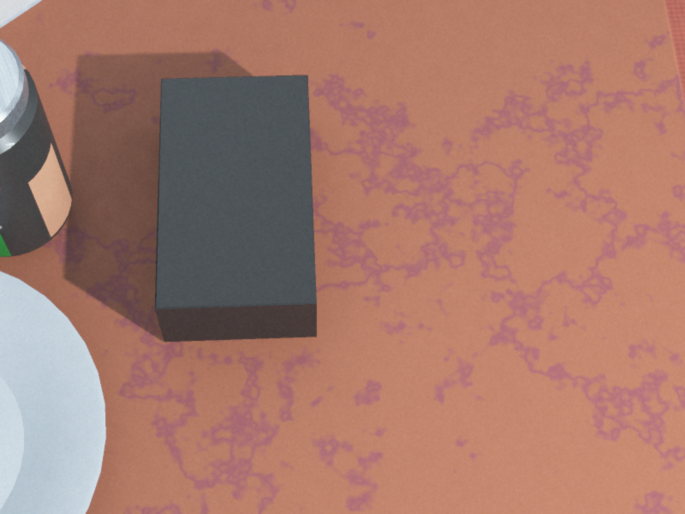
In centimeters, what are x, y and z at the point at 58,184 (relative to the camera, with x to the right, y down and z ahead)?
(-15.2, -3.9, 65.5)

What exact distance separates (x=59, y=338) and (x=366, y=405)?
0.541 ft

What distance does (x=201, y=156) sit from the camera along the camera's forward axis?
0.66 metres

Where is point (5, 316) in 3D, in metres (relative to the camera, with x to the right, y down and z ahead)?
(-0.179, 0.032, 0.647)

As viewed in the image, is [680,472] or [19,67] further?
[680,472]

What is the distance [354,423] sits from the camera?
0.64 meters

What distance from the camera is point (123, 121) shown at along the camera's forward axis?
2.360ft

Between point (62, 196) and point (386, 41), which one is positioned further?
point (386, 41)

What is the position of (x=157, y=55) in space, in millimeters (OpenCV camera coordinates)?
(-113, -122, 741)

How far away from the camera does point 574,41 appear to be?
752 mm

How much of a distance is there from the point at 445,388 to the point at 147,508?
0.17 m

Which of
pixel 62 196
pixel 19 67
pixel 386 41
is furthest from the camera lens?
pixel 386 41

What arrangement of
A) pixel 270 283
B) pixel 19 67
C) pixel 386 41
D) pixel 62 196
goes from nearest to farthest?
pixel 19 67 < pixel 270 283 < pixel 62 196 < pixel 386 41

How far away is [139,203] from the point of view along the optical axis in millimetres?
695

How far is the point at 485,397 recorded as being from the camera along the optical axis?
64.6cm

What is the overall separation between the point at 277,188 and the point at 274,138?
3.1cm

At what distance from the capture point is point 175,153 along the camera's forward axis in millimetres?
658

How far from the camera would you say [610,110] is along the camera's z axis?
72.9 cm

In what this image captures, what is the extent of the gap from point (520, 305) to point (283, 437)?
0.489 ft

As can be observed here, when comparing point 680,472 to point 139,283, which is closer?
point 680,472

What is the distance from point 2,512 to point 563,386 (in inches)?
11.65

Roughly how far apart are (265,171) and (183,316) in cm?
9.0

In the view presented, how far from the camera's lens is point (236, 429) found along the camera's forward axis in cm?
63.6
